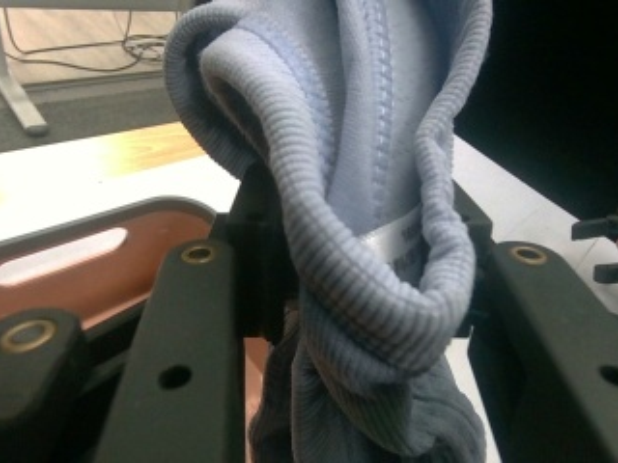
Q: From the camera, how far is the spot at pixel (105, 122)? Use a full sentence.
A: Seen from the camera, the spot at pixel (105, 122) lies at a depth of 158.2 cm.
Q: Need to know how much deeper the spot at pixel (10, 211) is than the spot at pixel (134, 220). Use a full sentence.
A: The spot at pixel (10, 211) is more remote from the camera than the spot at pixel (134, 220) by 7.6 cm.
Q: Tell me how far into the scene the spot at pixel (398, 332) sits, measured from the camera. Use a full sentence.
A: Relative to the camera, the spot at pixel (398, 332) sits at a depth of 7.1 cm.
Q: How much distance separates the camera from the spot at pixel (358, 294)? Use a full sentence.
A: Along the camera's viewing axis, the spot at pixel (358, 294) is 7.0 cm out.
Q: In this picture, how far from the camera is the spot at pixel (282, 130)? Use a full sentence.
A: Seen from the camera, the spot at pixel (282, 130) lies at a depth of 7.4 cm.
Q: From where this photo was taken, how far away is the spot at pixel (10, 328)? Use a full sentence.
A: The distance from the camera to the spot at pixel (10, 328) comes out to 6.3 cm.
